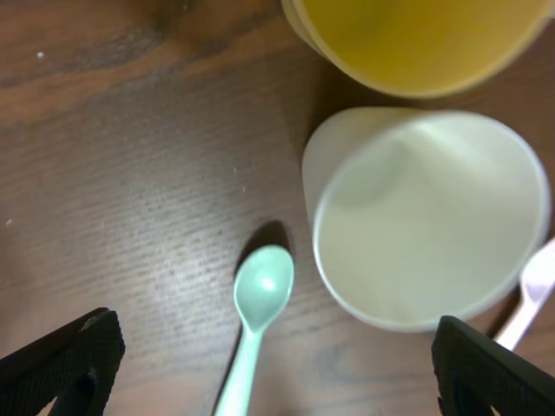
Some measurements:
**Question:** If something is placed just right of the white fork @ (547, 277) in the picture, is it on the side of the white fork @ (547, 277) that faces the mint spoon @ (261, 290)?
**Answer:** no

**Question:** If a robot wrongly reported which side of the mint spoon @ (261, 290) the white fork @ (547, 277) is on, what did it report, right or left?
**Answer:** left

